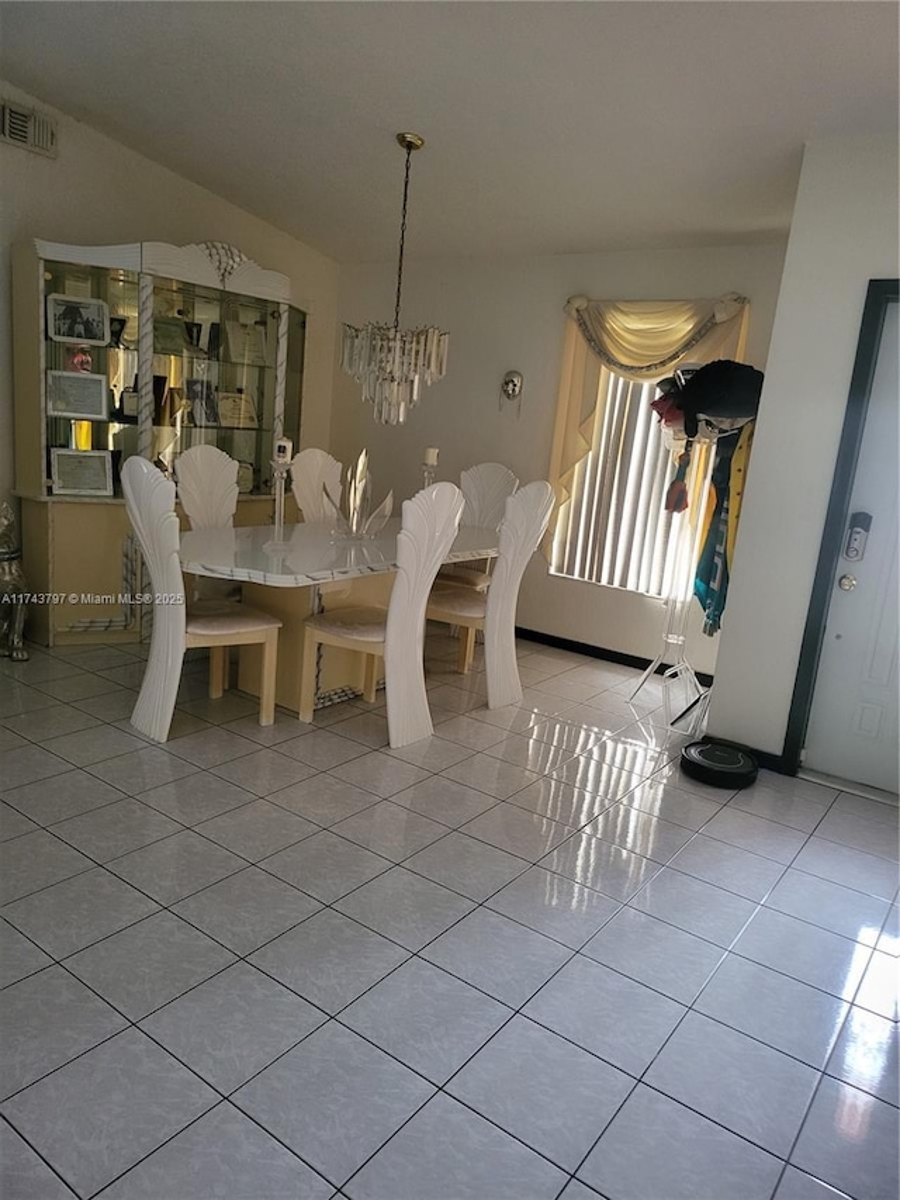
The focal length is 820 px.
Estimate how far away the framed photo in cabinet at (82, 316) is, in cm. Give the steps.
Opposite edges: (46, 320), (109, 320)
Physical span ≈ 32.9 cm
Span in the image = 109 - 46 = 63 px
Distance from the camera = focal length · physical span / span in the image = 820 · 32.9 / 63 = 428.2 cm
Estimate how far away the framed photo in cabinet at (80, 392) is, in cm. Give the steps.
Opposite edges: (46, 395), (107, 395)
Physical span ≈ 32.2 cm
Span in the image = 107 - 46 = 61 px
Distance from the camera = focal length · physical span / span in the image = 820 · 32.2 / 61 = 432.9 cm
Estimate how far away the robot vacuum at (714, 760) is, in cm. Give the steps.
Opposite edges: (680, 754), (758, 774)
Physical span ≈ 33.7 cm
Span in the image = √((758 - 680)² + (774 - 754)²) = 81 px
Distance from the camera = focal length · physical span / span in the image = 820 · 33.7 / 81 = 341.2 cm
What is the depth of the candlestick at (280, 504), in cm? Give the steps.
Opposite edges: (281, 460), (276, 540)
Physical span ≈ 35.4 cm
Span in the image = √((281 - 276)² + (540 - 460)²) = 80 px
Distance from the camera = focal length · physical span / span in the image = 820 · 35.4 / 80 = 362.9 cm
